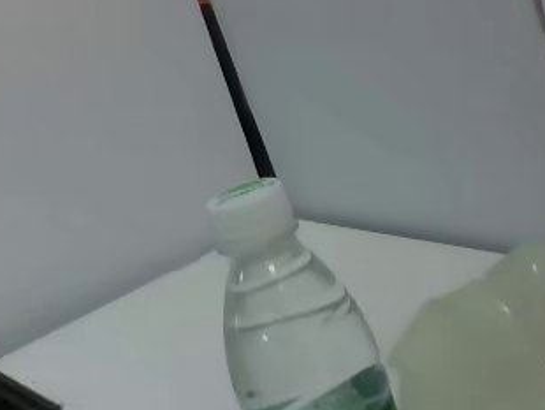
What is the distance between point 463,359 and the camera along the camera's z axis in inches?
21.10

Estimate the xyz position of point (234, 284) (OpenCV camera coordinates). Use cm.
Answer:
(-1.4, 3.0, 40.6)

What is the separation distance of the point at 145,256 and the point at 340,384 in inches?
22.92

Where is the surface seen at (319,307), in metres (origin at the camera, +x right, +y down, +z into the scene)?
(0.018, 0.038, 0.401)

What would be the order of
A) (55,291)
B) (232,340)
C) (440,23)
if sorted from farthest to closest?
(55,291), (440,23), (232,340)

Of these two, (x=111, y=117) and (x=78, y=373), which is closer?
(x=78, y=373)

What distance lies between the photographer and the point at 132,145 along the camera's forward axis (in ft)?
3.110

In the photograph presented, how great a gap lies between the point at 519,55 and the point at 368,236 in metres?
0.260

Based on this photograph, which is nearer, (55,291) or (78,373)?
(78,373)

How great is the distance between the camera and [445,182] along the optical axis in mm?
781

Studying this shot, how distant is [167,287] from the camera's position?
3.022 ft

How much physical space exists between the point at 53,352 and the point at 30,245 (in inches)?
4.28

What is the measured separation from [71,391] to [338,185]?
298 millimetres

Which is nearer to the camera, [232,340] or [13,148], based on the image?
[232,340]

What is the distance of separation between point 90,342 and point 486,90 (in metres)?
0.371

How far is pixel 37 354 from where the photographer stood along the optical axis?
86.3 centimetres

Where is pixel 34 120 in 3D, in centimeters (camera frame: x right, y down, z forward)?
(-20.3, -7.2, 90.1)

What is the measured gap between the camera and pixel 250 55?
3.118 feet

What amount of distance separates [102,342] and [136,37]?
0.903 ft

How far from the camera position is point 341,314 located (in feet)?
1.328

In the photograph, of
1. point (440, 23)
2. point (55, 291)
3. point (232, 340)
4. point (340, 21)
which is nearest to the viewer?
point (232, 340)

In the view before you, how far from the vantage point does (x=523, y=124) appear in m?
0.681

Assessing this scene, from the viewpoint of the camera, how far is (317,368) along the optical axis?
1.307 ft
